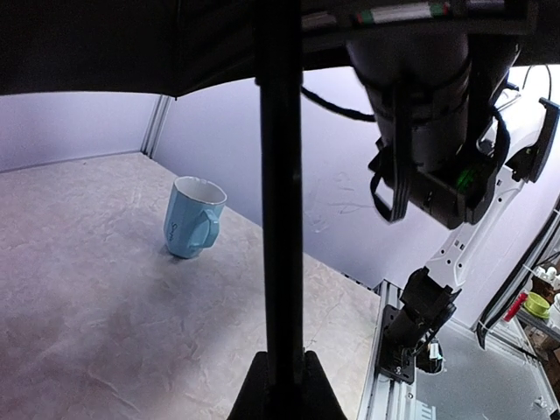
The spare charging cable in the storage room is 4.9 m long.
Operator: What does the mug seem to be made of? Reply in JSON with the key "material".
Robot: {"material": "ceramic"}
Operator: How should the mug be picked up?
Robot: Grip it gently by the handle or around the body, keeping it upright.
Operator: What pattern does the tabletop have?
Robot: Marble-like veining
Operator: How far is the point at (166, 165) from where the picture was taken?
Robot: The camera is 839 mm from the point at (166, 165).
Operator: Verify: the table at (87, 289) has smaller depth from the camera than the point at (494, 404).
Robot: yes
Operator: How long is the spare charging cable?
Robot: 4.9 m
